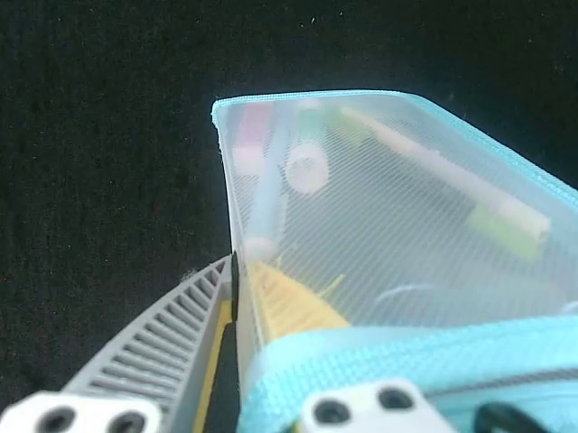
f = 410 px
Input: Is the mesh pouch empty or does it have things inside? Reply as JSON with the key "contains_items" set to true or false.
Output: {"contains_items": true}
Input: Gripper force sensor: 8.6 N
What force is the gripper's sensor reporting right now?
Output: The gripper's force sensor is reporting 8.6 N.
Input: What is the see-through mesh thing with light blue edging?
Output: A zippered mesh pouch
Input: Report the depth value at the spot at pixel (480, 55).
Output: around 23.7 centimeters
Input: What is the distance between the camera and the spot at pixel (51, 342)?
Output: around 24.1 centimeters
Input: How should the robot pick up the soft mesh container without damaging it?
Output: Grip it gently by its blue fabric edge so the thin mesh doesn't tear or snag.
Input: Depth of the dark table near (109, 135) from the viewer?
Output: around 22.9 centimeters
